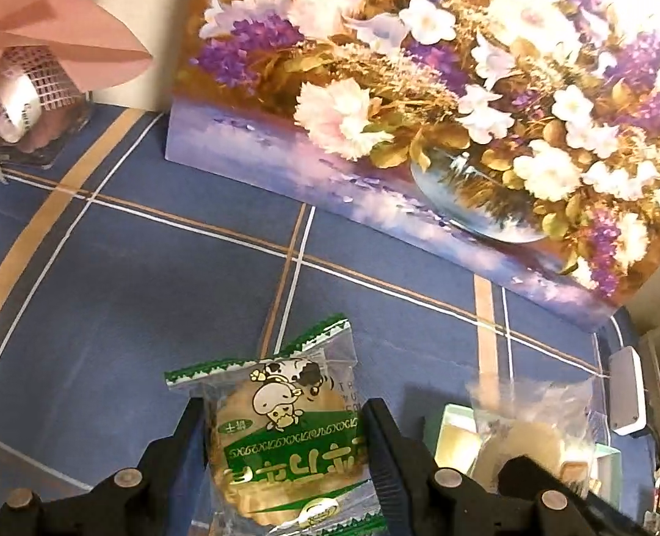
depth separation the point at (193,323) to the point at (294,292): 4.6 cm
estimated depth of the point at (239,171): 35.4 cm
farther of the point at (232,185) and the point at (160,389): the point at (232,185)
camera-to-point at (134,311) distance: 25.1 cm
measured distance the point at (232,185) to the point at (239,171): 1.5 cm
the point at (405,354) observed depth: 31.3 cm
